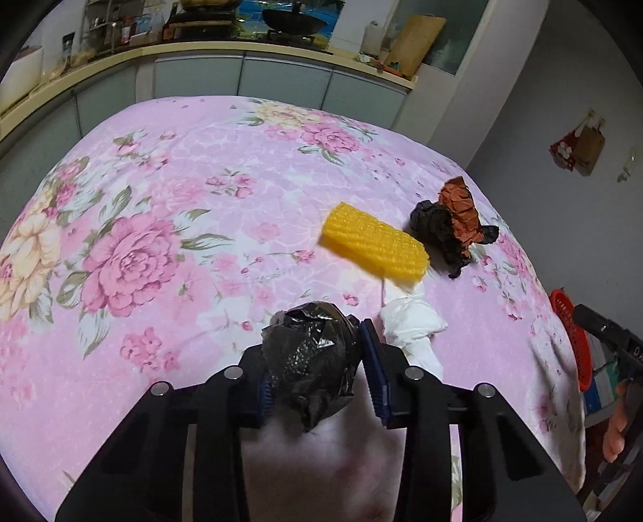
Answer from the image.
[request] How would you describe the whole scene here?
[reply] A table covered with a pink floral cloth fills most of the view, with a yellow netted item, a crumpled white piece and a dark and orange-brown wrapper lying on it. A black two-jawed gripper in the foreground holds a crumpled black plastic bag. Behind the table there is a kitchen counter with pale green cabinets and a black pan, next to a plain wall.
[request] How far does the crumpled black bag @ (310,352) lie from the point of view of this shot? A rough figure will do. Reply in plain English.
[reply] Approximately 3 inches.
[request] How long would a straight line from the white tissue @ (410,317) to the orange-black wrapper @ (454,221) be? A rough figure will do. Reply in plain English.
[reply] It comes to 3 inches.
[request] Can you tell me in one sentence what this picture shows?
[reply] A black gripper holds a crumpled black plastic bag over a table with a pink floral cloth, where a few other crumpled items lie.
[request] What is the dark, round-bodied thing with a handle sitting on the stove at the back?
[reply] It is a black pan.
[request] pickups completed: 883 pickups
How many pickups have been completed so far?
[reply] 883 pickups
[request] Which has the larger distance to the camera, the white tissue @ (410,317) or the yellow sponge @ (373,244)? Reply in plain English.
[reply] That would be the yellow sponge.
